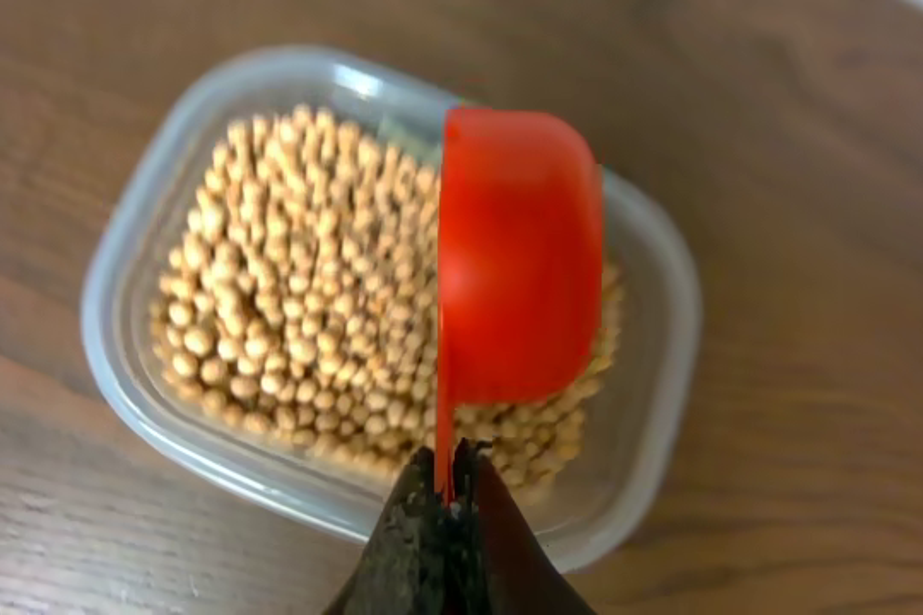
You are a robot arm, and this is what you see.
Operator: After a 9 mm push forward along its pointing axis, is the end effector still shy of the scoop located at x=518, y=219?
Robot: yes
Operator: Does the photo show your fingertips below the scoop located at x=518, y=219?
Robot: yes
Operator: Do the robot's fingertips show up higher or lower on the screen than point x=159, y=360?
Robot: lower
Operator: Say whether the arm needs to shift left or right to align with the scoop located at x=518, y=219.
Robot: right
